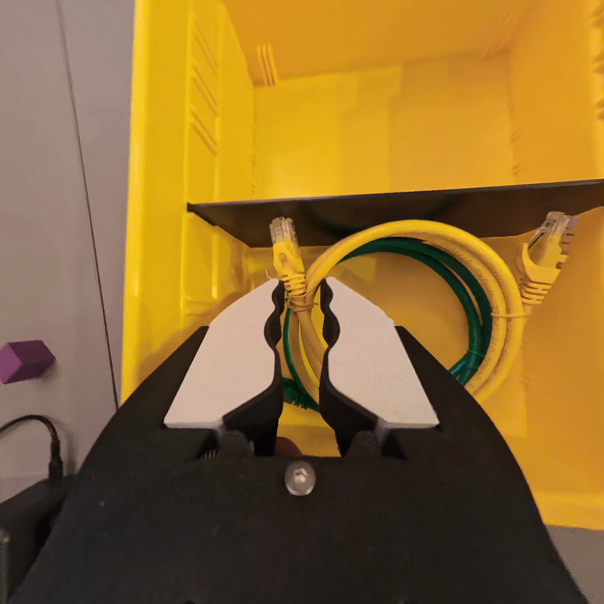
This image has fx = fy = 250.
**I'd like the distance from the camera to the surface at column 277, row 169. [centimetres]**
19.3 cm.

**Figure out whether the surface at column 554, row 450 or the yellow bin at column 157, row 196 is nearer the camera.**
The yellow bin at column 157, row 196.

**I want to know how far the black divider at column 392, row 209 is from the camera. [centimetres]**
12.2 cm.

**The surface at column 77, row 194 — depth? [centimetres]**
23.0 cm.

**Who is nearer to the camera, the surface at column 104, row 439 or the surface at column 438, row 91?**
The surface at column 104, row 439.

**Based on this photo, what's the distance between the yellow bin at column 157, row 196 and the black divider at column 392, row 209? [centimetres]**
10.4 cm.

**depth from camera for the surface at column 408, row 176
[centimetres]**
18.2 cm.

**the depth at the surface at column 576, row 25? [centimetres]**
13.0 cm.

